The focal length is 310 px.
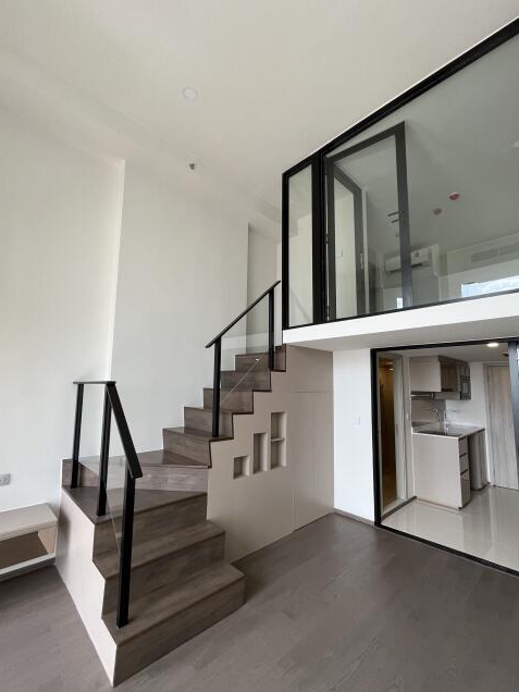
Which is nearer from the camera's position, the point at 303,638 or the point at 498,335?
the point at 303,638

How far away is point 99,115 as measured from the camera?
2973 mm

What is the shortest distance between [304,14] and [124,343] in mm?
3109

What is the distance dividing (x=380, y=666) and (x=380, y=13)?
429cm

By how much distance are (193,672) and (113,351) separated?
2.64 metres

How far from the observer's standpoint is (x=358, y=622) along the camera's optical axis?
2.12 meters

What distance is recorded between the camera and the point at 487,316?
212 centimetres

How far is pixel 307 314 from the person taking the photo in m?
3.41

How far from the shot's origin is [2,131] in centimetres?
288

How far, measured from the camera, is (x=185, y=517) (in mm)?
2487

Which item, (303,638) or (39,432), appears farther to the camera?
(39,432)

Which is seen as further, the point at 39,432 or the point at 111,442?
the point at 39,432

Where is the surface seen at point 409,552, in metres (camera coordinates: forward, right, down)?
(3.08, 1.52, 2.10)

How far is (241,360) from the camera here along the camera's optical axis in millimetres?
3806

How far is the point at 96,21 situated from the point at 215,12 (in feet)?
2.86

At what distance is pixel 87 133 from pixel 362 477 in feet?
16.1

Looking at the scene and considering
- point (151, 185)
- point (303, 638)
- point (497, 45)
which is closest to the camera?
point (303, 638)

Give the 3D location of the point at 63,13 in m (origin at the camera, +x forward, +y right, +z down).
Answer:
(2.22, -1.38, -2.34)

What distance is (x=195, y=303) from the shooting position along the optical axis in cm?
398

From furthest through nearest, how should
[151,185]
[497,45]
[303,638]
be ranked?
[151,185], [497,45], [303,638]

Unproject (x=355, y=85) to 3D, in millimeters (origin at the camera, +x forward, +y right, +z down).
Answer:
(2787, 838, -2288)

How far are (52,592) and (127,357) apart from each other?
2091 millimetres

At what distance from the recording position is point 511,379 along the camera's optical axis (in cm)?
302
